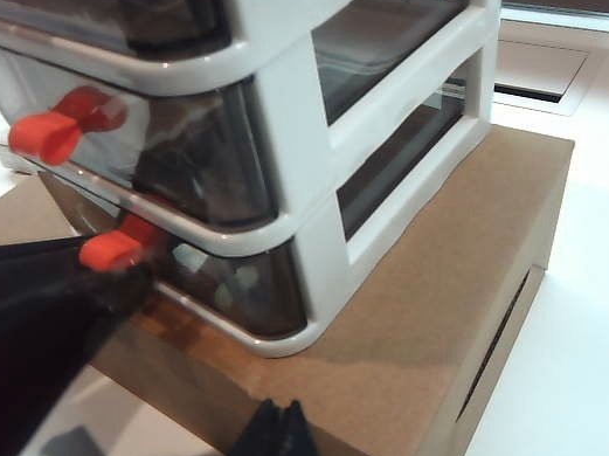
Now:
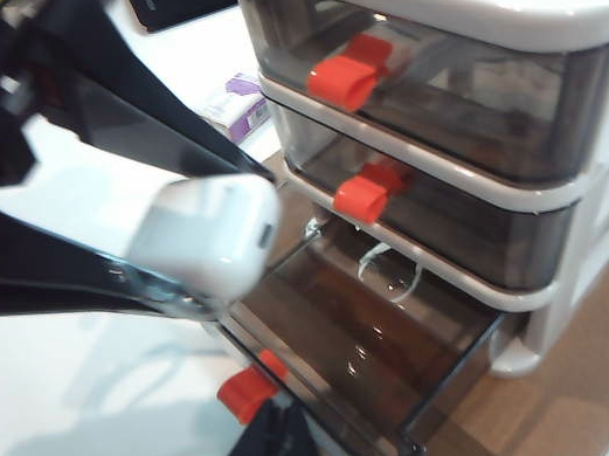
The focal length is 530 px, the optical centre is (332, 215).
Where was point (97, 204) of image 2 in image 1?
out of view
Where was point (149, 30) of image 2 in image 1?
out of view
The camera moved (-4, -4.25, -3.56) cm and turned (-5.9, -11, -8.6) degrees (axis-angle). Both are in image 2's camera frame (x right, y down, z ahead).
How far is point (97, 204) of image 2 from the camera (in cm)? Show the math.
Same point in image 1: out of view, so can't triangulate
Depth ~ 47.6 cm
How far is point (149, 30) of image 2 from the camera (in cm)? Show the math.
Same point in image 1: out of view, so can't triangulate
Depth ~ 70.6 cm
